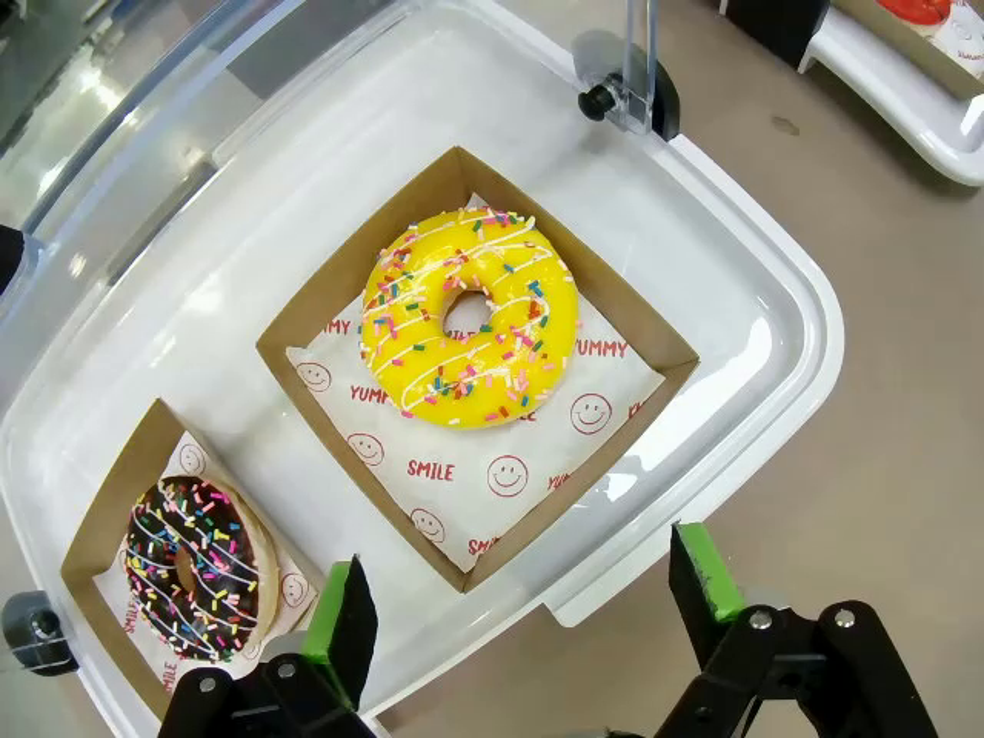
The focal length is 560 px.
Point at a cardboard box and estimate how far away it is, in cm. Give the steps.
Location: (446, 185)
Edges: (347, 242), (590, 485)
Span in the image = √((590 - 347)² + (485 - 242)²) = 344 px
Physical span ≈ 14.6 cm
Distance = focal length × physical span / span in the image = 560 × 14.6 / 344 = 23.8 cm
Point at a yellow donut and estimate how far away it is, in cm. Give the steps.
Location: (489, 377)
Edges: (462, 427), (476, 209)
Span in the image = √((476 - 462)² + (427 - 209)²) = 218 px
Physical span ≈ 9.0 cm
Distance = focal length × physical span / span in the image = 560 × 9.0 / 218 = 23.1 cm
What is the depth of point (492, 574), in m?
0.21
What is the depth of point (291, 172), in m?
0.28
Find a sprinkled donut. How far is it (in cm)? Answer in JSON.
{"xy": [209, 618], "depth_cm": 21.1}
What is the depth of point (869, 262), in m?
0.23
